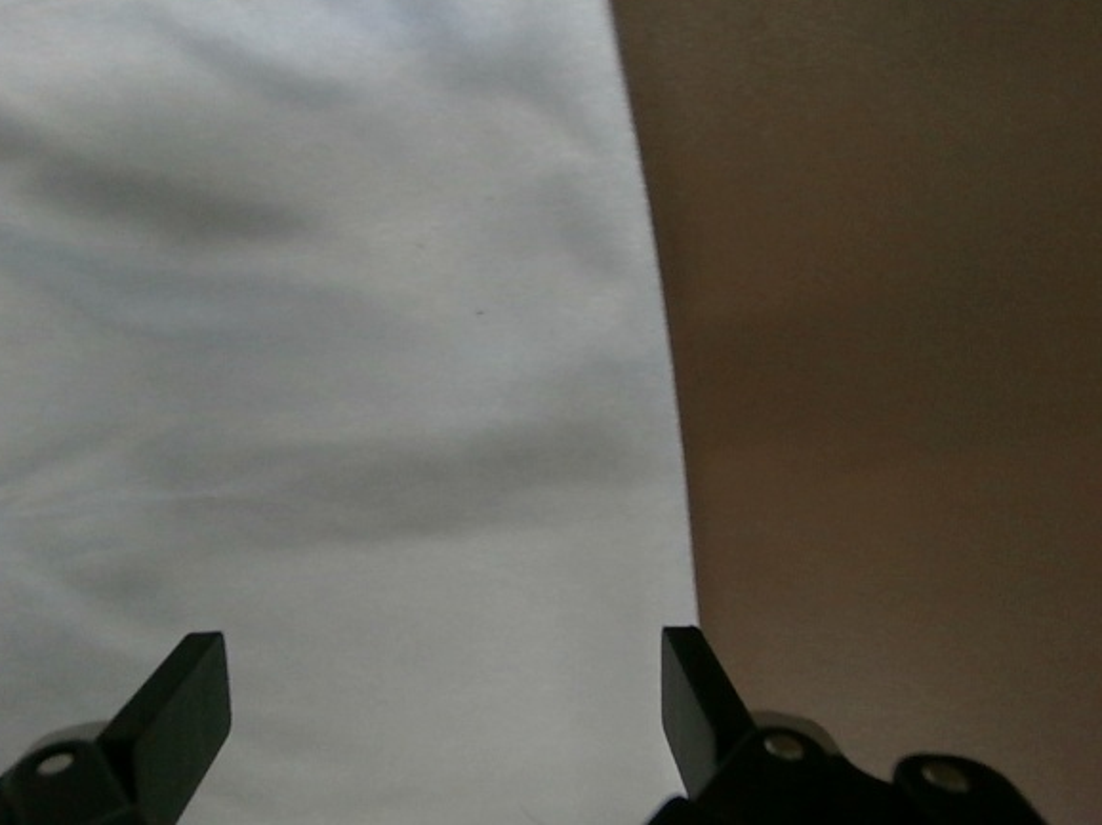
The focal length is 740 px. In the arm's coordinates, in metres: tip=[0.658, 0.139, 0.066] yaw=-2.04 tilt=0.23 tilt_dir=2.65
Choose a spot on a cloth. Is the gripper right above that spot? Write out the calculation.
Cloth: pixel (273, 349)
Where the gripper would land: (460, 478)
Offset right in the image ≈ -0.054 m
Offset up in the image ≈ 0.044 m
Image right, in the arm's axes = (cos(yaw), sin(yaw)) = (cos(-2.04), sin(-2.04)) = (-0.452, -0.892)
Image up, in the arm's axes = (-sin(yaw), cos(yaw)) = (0.892, -0.452)
Move = offset right · image right + offset up · image up = -0.054 · (-0.452, -0.892) + 0.044 · (0.892, -0.452) = (0.064, 0.028) m
Goal = tip + move = (0.658, 0.139) + (0.064, 0.028) = (0.722, 0.167) m
Distance to move = √(0.064² + 0.028²) = 0.070 m
Lined up (within 0.02 m)? 0.070 ≥ 0.02, so no
